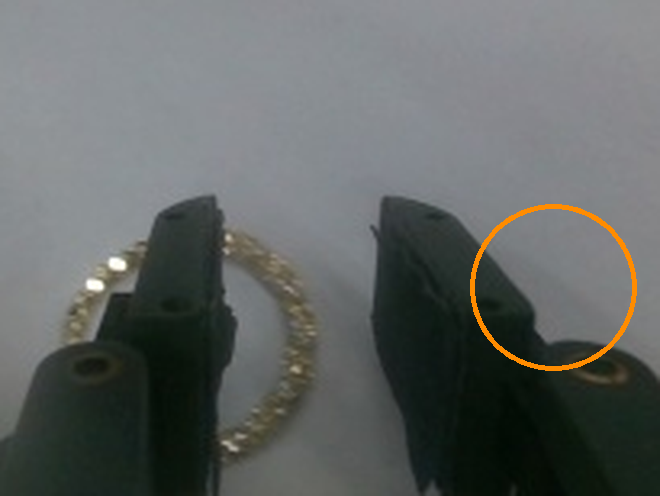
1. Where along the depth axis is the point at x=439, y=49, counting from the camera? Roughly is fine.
about 6in
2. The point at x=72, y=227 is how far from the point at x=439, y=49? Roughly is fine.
about 3in
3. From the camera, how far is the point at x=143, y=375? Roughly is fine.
about 3in
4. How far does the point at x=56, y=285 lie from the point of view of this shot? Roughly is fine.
about 5in
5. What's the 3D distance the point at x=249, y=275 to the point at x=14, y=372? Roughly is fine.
about 2in
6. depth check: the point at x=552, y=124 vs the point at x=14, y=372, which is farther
the point at x=552, y=124
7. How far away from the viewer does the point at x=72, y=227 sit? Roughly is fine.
about 5in
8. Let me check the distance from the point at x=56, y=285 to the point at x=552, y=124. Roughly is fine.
about 4in
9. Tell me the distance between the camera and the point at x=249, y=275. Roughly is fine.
about 5in
